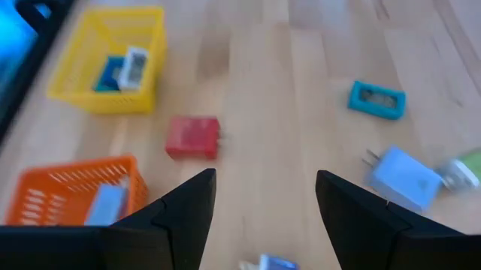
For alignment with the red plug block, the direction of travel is left.
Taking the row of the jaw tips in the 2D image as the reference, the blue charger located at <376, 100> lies above it.
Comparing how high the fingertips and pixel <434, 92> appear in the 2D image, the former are lower.
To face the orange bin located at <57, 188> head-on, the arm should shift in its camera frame down.
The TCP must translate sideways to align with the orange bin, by 207mm to the left.
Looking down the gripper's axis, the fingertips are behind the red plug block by 162mm.
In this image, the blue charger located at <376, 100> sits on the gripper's right.
